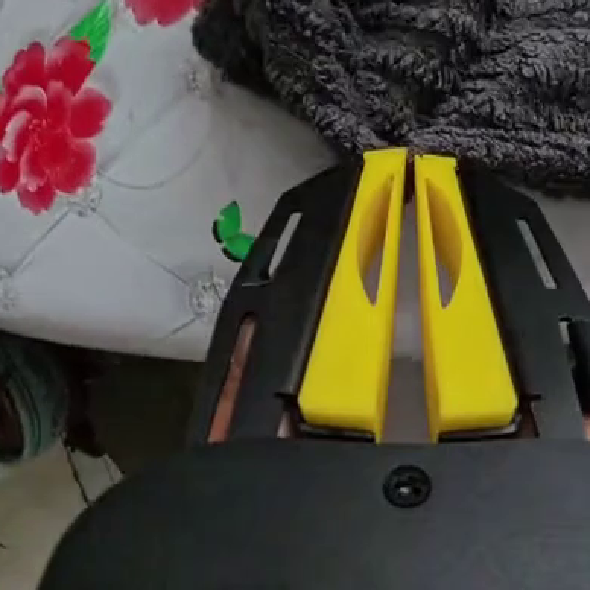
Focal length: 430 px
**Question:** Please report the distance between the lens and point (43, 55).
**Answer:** 304 mm

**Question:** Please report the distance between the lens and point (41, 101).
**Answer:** 311 mm

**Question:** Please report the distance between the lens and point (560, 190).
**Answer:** 239 mm

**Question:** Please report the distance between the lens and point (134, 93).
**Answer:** 291 mm

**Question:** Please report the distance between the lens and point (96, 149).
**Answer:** 305 mm

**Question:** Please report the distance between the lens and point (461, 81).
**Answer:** 208 mm

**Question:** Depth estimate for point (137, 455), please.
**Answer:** 968 mm

